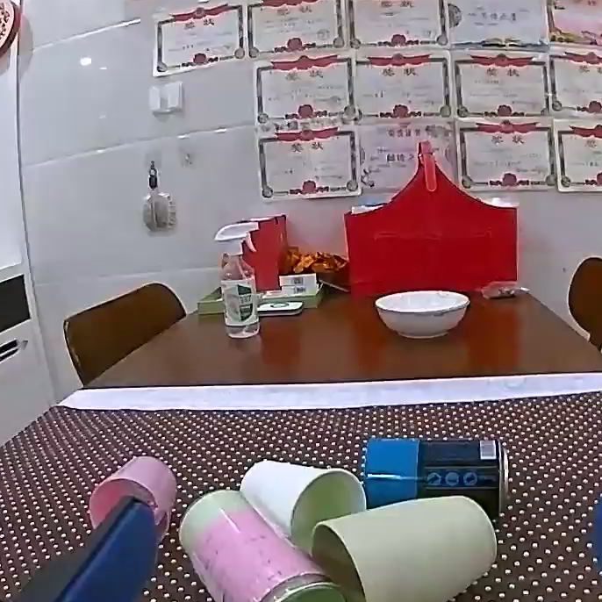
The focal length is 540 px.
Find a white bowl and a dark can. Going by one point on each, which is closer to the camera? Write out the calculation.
White bowl: pixel (398, 315), depth ≈ 93.8 cm
Dark can: pixel (398, 469), depth ≈ 41.6 cm
Compare the depths: 41.6 < 93.8
Closer: dark can
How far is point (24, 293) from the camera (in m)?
1.516
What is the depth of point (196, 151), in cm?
143.3
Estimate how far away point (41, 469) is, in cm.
52.9
